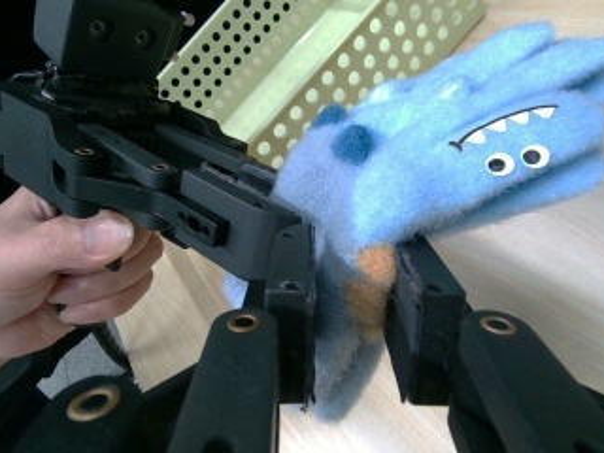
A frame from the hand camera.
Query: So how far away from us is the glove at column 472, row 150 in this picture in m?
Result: 0.084 m
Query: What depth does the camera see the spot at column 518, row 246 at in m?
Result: 0.212 m
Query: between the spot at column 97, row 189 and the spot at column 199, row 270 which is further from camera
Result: the spot at column 199, row 270
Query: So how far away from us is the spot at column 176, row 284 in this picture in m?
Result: 0.360 m
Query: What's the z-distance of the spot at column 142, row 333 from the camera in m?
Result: 0.353 m
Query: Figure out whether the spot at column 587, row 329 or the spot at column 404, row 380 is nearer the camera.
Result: the spot at column 404, row 380
